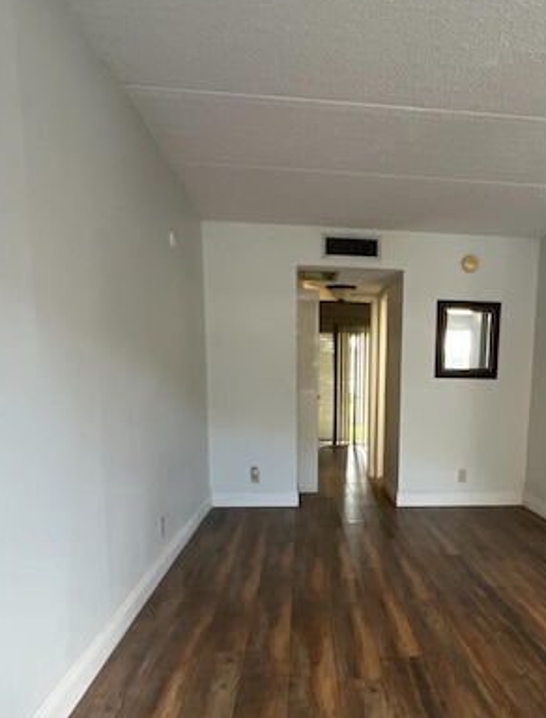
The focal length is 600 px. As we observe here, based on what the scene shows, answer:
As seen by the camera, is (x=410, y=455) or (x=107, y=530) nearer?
(x=107, y=530)

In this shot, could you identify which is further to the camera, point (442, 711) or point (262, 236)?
point (262, 236)

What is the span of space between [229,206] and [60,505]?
326 cm

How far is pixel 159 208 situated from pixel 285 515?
254 cm

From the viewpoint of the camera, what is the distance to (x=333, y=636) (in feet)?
8.33

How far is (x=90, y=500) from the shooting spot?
2.43 m

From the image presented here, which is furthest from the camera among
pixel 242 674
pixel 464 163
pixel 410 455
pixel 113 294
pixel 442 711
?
pixel 410 455

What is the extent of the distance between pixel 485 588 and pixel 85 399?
91.0 inches

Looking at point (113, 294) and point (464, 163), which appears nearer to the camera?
point (113, 294)

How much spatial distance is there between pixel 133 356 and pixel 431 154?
1.98 meters

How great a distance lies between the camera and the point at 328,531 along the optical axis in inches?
176

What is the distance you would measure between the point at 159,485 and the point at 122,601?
36.2 inches

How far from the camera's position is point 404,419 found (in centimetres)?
533

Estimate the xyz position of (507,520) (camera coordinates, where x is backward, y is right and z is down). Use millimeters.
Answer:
(-4693, 2006, 1391)

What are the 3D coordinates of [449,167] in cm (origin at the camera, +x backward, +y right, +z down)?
(-378, 109, -108)

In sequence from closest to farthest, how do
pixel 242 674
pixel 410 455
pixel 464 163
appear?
pixel 242 674 → pixel 464 163 → pixel 410 455

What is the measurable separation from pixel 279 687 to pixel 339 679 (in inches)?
9.3

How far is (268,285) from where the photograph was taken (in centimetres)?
541

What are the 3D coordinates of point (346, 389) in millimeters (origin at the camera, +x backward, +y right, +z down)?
(-10272, 1316, 635)

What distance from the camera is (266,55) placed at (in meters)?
2.71

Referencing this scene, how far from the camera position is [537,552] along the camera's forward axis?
3.78 m

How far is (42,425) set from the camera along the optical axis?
6.68 ft

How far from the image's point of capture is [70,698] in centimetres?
204
